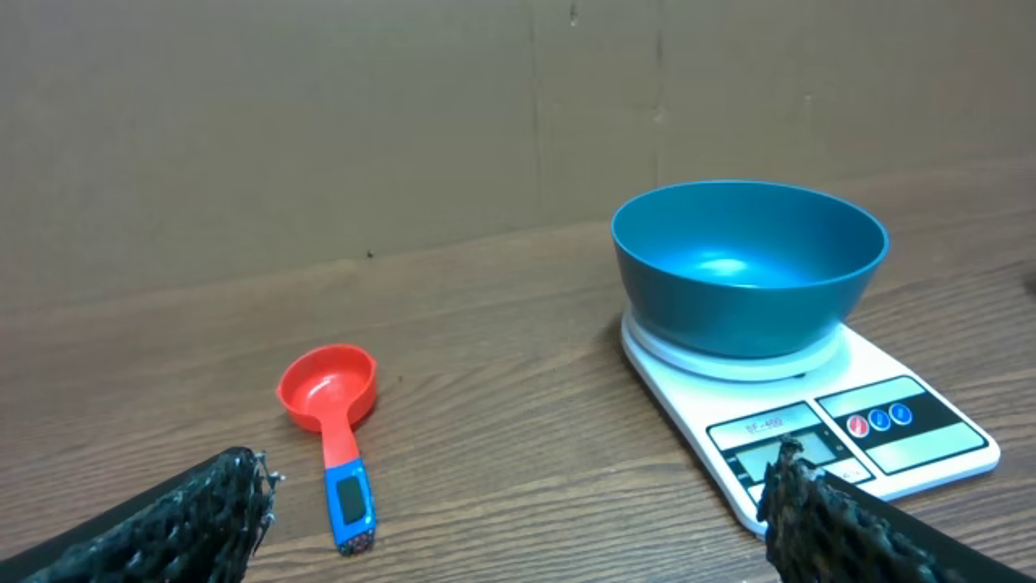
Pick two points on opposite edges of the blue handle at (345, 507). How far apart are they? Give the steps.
Actual span ~ 2.4 cm
Edge pixels: (328, 510), (373, 504)
Span in the image = sqrt((373 - 328)**2 + (510 - 504)**2) = 45 px
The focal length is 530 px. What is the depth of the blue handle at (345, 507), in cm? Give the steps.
Distance = focal length * actual span / span in the image = 530 * 2.4 / 45 = 28.3 cm
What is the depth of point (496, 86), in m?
0.552
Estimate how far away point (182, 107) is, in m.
0.500
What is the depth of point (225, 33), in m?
0.479
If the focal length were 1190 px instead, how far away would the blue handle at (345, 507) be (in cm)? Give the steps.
Distance = focal length * actual span / span in the image = 1190 * 2.4 / 45 = 63.5 cm
